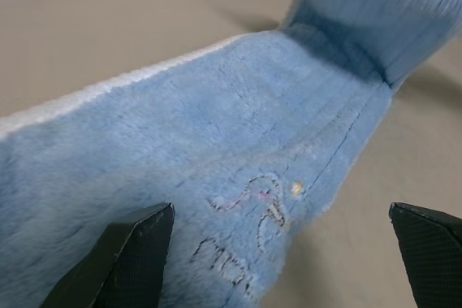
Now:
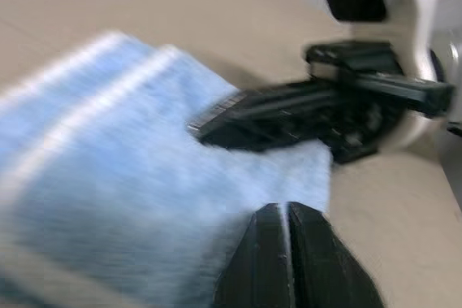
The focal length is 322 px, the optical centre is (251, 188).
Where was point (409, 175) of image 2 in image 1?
[452, 124]
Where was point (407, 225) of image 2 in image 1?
[441, 143]
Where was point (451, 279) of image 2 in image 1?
out of view
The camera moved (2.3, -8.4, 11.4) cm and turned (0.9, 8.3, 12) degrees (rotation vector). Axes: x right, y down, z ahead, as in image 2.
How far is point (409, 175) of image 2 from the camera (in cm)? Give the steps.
Match in image 1: (452, 124)
Lens distortion: small
With the camera's turn undone = (452, 124) rotated by (-0.9, -8.3, -12) degrees = (377, 101)
Shift in y = 101 - 175 = -74 px
Pixels from centre = 101 - 188 = -87 px
Depth = (focal length · move down - pixels from centre · move ahead) / shift = (322 · (-8.4) - (-87) · 11.4) / (-74) = (-2704.8 - (-991.8)) / (-74) = -1713 / (-74) = 23.1 cm
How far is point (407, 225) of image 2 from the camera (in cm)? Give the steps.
Match in image 1: (441, 143)
Lens distortion: small
With the camera's turn undone = (441, 143) rotated by (-0.9, -8.3, -12) degrees = (371, 120)
Shift in y = 120 - 225 = -105 px
Pixels from centre = 120 - 188 = -68 px
Depth = (focal length · move down - pixels from centre · move ahead) / shift = (322 · (-8.4) - (-68) · 11.4) / (-105) = (-2704.8 - (-775.2)) / (-105) = -1929.6 / (-105) = 18.4 cm
